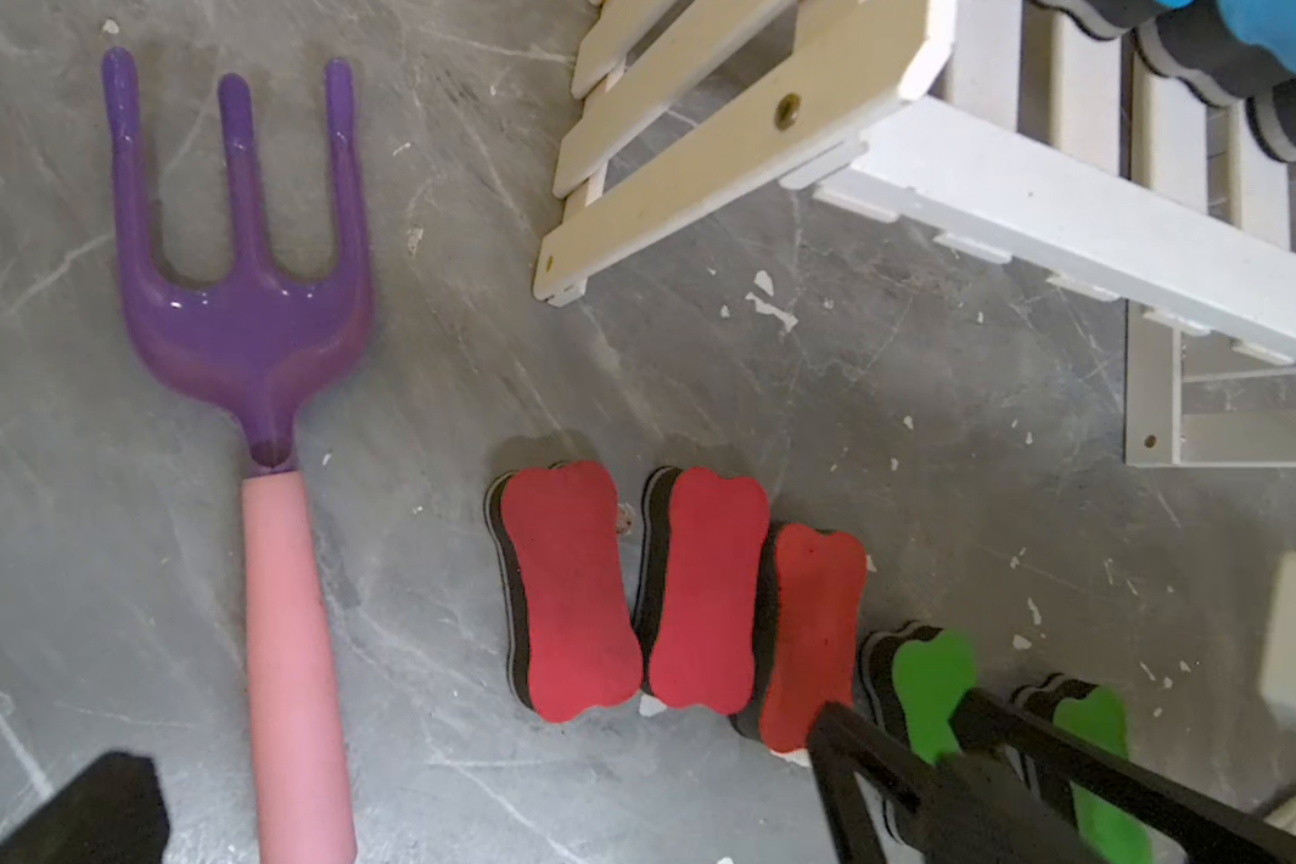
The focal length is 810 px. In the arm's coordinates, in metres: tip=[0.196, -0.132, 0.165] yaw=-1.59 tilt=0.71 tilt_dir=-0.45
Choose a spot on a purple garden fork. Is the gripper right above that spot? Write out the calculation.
Purple garden fork: pixel (285, 643)
Spot straight below the gripper: (346, 606)
Offset right in the image: about -0.019 m
Offset up in the image: about -0.006 m
Image right, in the arm's axes = (cos(yaw), sin(yaw)) = (cos(-1.59), sin(-1.59)) = (-0.019, -1.000)
Image up, in the arm's axes = (-sin(yaw), cos(yaw)) = (1.000, -0.019)
Move = offset right * image right + offset up * image up = -0.019 * (-0.019, -1.000) + (-0.006) * (1.000, -0.019) = (-0.006, 0.019) m
Target = tip + move = (0.196, -0.132) + (-0.006, 0.019) = (0.190, -0.113) m
Length of the move = sqrt((-0.006)^2 + 0.019^2) = 0.01992 m
Lined up (within 0.02 m)? 0.01992 < 0.02, so yes
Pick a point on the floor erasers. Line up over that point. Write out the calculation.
Floor erasers: pixel (701, 592)
Spot straight below the gripper: (346, 606)
Offset right in the image: about 0.111 m
Offset up in the image: about 0.001 m
Image right, in the arm's axes = (cos(yaw), sin(yaw)) = (cos(-1.59), sin(-1.59)) = (-0.019, -1.000)
Image up, in the arm's axes = (-sin(yaw), cos(yaw)) = (1.000, -0.019)
Move = offset right * image right + offset up * image up = 0.111 * (-0.019, -1.000) + 0.001 * (1.000, -0.019) = (-0.001, -0.111) m
Target = tip + move = (0.196, -0.132) + (-0.001, -0.111) = (0.195, -0.243) m
Length of the move = sqrt((-0.001)^2 + (-0.111)^2) = 0.111 m
Lined up already (within 0.02 m)? 0.111 >= 0.02, so no
